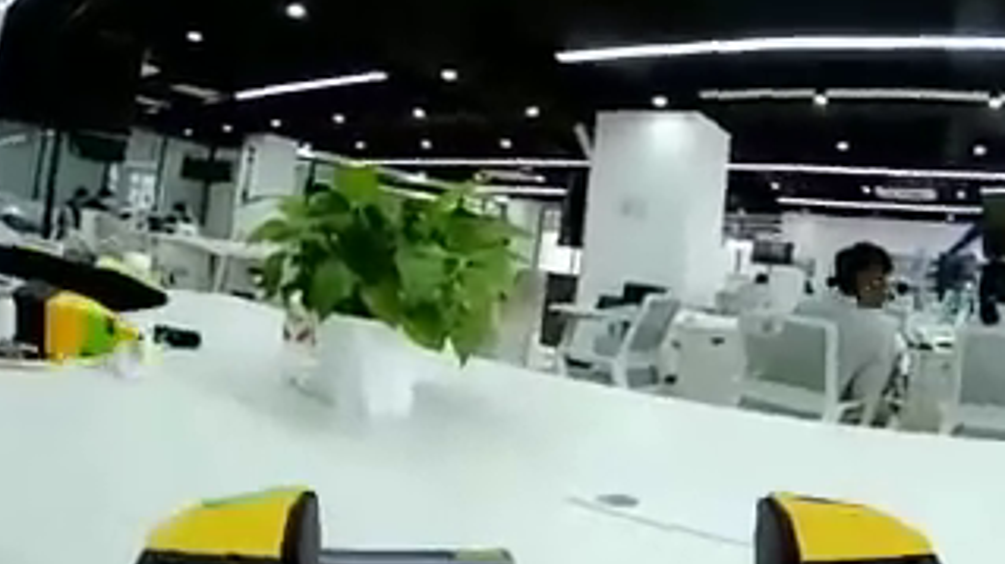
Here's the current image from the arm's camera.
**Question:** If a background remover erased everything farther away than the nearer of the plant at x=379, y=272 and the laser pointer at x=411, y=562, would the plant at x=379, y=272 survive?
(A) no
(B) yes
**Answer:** (A)

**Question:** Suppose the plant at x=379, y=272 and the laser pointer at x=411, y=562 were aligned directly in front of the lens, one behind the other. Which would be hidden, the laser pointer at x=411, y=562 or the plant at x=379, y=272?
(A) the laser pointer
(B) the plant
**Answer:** (B)

